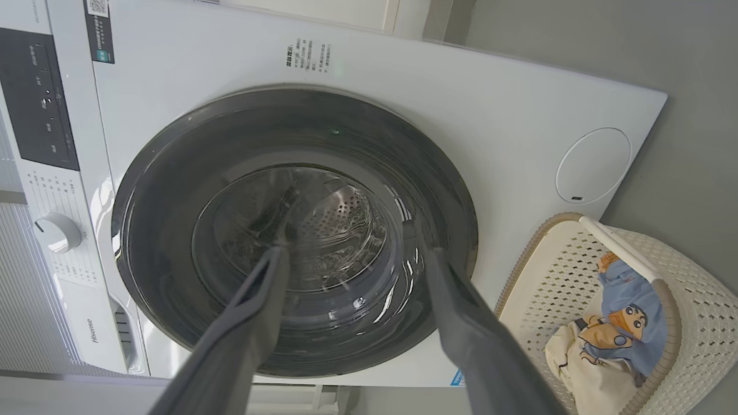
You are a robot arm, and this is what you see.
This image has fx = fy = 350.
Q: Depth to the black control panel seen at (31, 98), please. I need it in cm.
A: 34.6 centimeters
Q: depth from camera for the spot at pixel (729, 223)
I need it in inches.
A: 15.7 inches
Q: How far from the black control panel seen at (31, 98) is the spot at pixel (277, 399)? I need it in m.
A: 1.630 meters
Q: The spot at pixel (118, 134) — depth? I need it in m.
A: 0.375 meters
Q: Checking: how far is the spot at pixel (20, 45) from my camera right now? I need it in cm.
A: 32.0 centimeters
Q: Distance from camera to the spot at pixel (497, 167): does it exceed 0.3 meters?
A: yes
